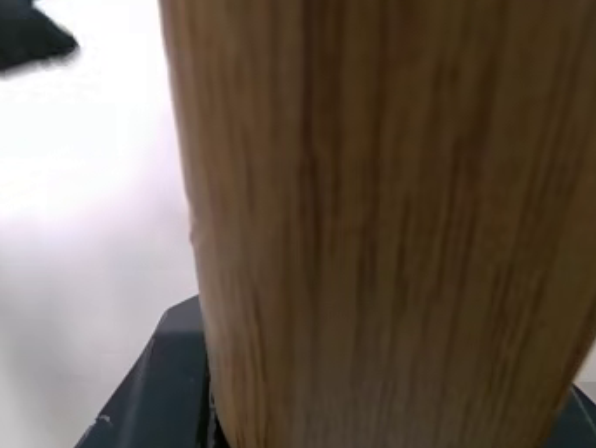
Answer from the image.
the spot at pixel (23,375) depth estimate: 9 inches
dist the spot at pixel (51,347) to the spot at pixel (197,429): 8 inches
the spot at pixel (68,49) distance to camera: 7 inches
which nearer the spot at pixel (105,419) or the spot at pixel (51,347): the spot at pixel (105,419)
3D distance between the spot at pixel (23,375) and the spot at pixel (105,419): 8 inches
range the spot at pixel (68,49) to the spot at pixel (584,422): 7 inches
